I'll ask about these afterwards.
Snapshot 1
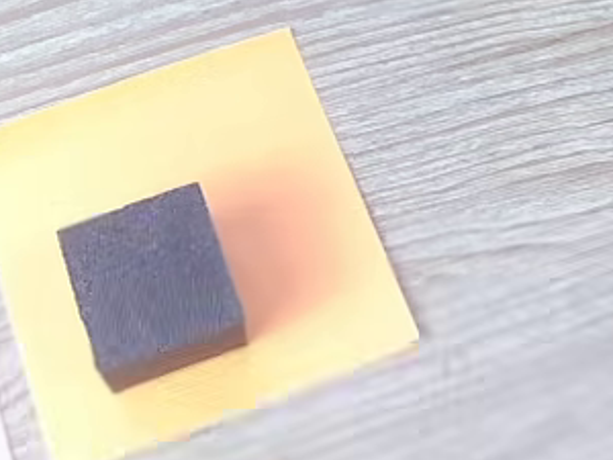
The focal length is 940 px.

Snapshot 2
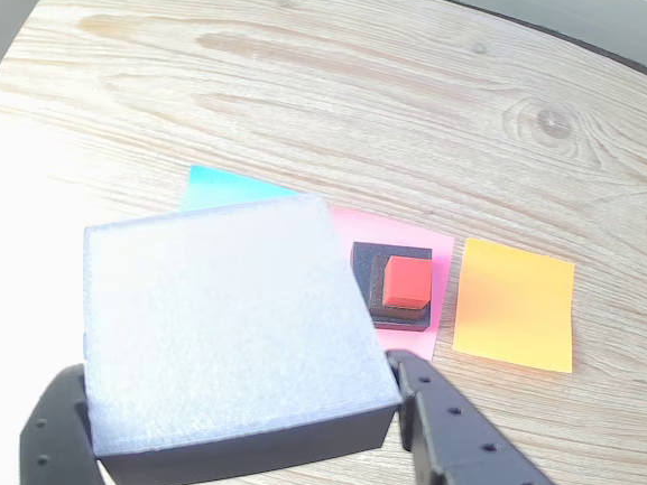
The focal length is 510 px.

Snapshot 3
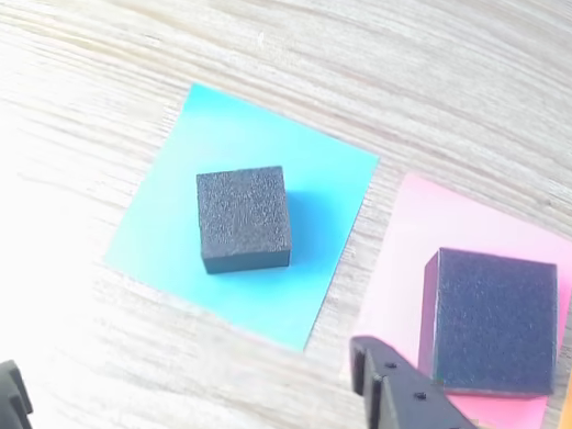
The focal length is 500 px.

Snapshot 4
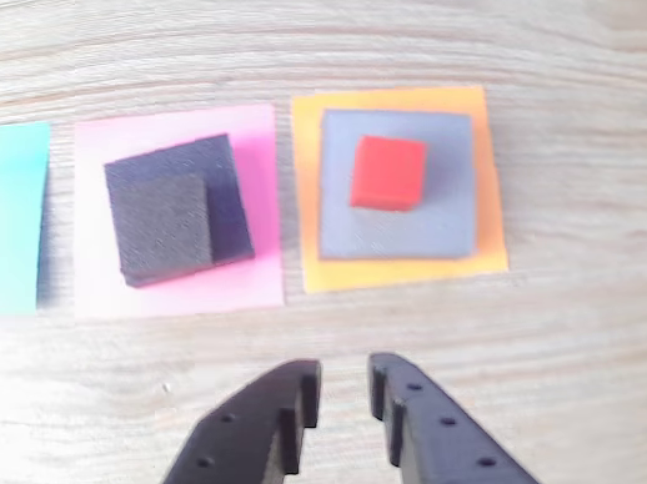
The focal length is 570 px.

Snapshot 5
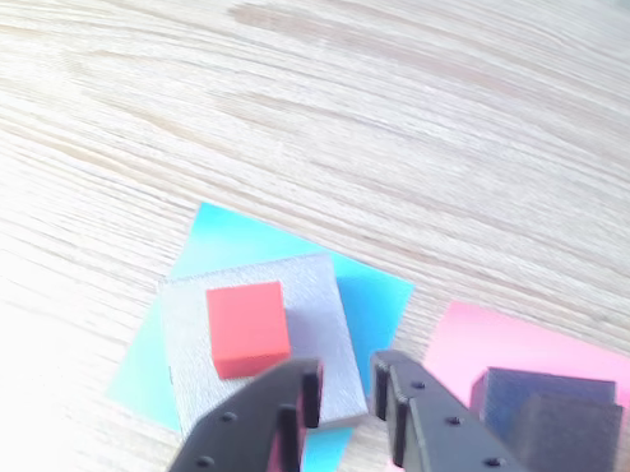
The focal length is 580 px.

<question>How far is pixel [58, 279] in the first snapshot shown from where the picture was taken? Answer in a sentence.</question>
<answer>The depth is 33.3 cm.</answer>
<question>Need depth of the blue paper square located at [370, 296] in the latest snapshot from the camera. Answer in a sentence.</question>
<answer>The camera is 31.5 cm from the blue paper square located at [370, 296] in the latest snapshot.</answer>
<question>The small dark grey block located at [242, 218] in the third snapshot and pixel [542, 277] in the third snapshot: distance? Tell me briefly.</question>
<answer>Close to 16.3 cm.</answer>
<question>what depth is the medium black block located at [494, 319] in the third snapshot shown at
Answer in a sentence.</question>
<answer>I'd estimate 23.1 cm.</answer>
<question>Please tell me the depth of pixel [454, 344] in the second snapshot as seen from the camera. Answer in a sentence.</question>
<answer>It's roughly 35.6 cm from the lens.</answer>
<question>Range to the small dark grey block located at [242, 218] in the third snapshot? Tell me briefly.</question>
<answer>Close to 25.0 cm.</answer>
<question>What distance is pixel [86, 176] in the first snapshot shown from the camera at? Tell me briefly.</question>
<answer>About 34.8 cm from the camera.</answer>
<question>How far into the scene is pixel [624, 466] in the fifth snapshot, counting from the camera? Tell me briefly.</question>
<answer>Roughly 26.9 cm from the viewpoint.</answer>
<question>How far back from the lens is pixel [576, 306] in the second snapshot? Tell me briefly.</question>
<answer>Around 35.7 cm.</answer>
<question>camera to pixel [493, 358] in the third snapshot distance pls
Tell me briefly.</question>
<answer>About 22.4 cm from the camera.</answer>
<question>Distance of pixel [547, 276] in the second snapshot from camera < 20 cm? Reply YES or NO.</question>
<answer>NO.</answer>
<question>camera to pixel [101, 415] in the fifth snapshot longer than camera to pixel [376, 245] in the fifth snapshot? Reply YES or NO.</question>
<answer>NO.</answer>
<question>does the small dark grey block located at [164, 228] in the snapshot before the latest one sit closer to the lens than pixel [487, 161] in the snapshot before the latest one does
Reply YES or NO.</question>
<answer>YES.</answer>
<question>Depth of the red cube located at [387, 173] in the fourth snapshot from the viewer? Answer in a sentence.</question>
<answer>It's about 27.5 cm away.</answer>
